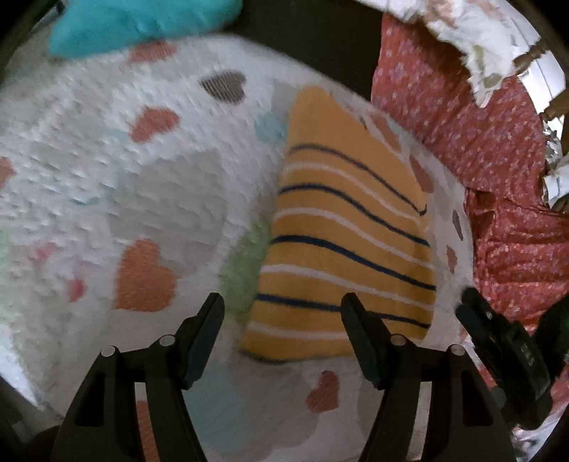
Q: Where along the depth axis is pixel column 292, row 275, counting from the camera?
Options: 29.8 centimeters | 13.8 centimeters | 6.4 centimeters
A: 13.8 centimeters
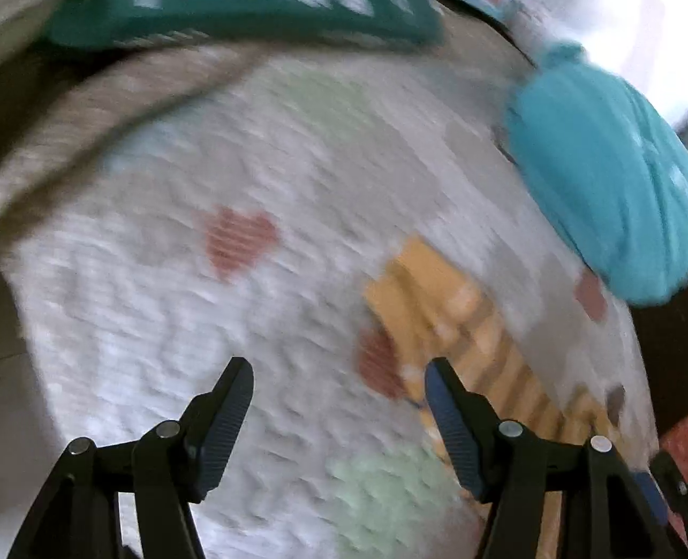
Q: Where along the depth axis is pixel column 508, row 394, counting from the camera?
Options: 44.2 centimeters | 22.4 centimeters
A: 22.4 centimeters
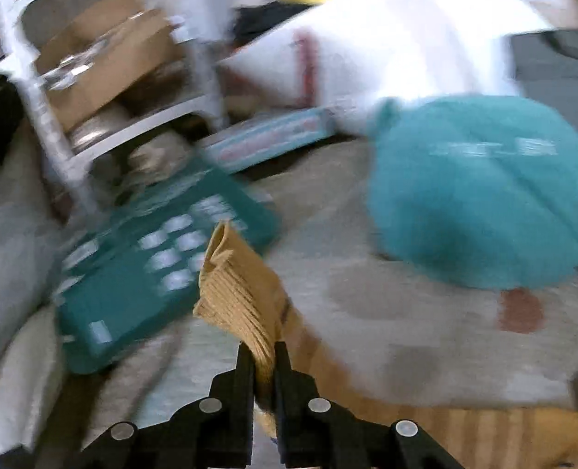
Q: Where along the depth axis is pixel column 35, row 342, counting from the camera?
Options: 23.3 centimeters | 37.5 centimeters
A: 23.3 centimeters
